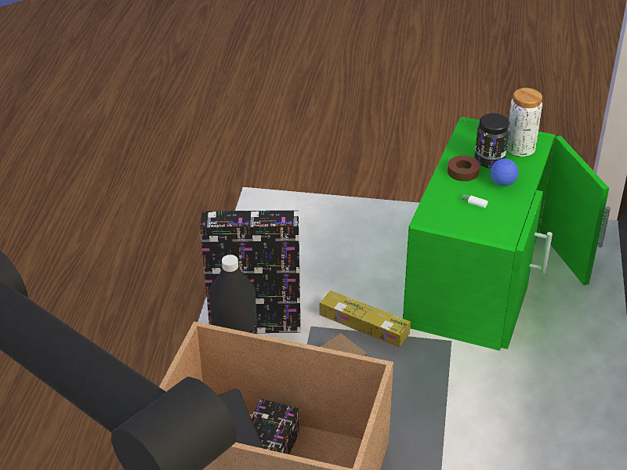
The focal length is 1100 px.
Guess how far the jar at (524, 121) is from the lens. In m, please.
About 2.28 m.

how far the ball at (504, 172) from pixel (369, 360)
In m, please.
About 0.53 m.

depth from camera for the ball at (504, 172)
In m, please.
About 2.23 m.

